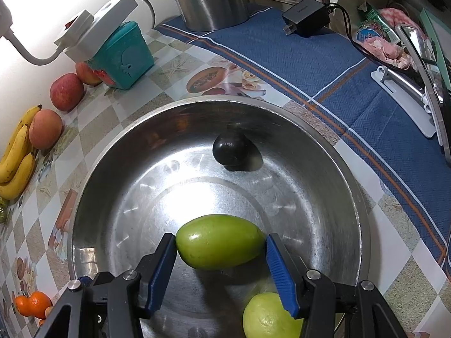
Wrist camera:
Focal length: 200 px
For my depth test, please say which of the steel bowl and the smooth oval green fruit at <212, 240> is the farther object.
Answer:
The steel bowl, I'd say.
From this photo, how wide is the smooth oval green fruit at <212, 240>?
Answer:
My estimate is 3.3 cm.
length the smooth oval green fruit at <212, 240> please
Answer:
It measures roughly 5.4 cm.
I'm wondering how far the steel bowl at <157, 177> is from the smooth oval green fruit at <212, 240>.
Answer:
About 9.3 cm apart.
